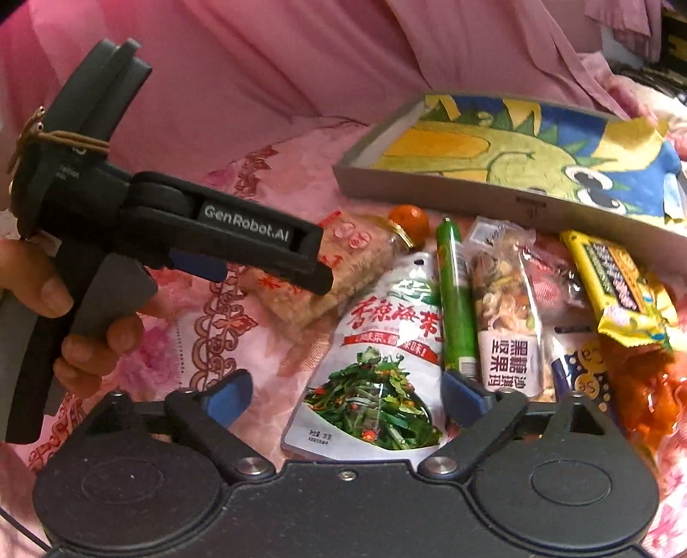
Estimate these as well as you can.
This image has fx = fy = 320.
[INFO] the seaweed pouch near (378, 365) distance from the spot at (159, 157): 49.8 centimetres
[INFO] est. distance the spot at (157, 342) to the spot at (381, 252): 19.3 centimetres
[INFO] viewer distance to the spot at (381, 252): 21.2 centimetres
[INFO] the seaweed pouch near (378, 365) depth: 16.6 centimetres
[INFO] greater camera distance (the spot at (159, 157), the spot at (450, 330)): the spot at (159, 157)
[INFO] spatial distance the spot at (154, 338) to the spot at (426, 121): 40.1 centimetres
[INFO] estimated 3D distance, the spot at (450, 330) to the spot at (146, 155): 53.3 centimetres
